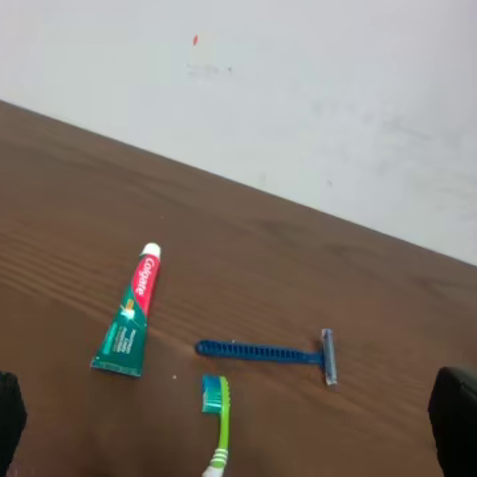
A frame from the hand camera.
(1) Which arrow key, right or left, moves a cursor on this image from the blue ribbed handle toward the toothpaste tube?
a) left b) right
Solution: a)
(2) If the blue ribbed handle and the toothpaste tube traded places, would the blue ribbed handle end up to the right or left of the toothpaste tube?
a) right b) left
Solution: b)
